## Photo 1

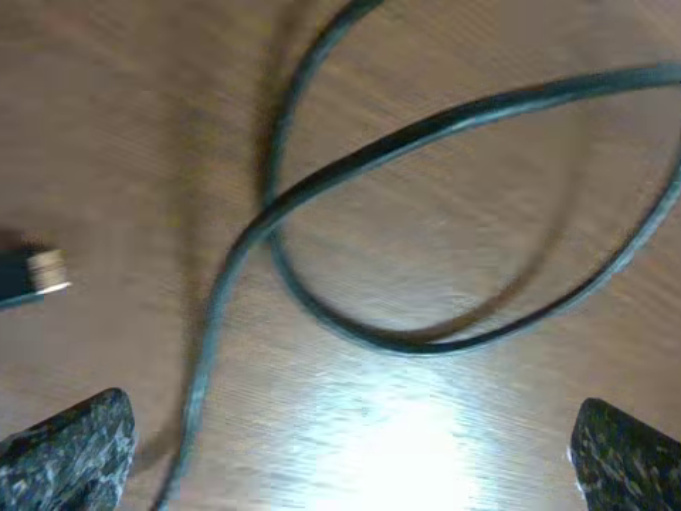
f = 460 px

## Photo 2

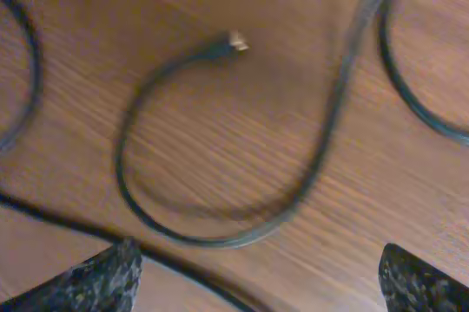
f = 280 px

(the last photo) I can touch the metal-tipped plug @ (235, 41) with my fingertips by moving 2 centimeters left, 6 centimeters up and 13 centimeters forward.
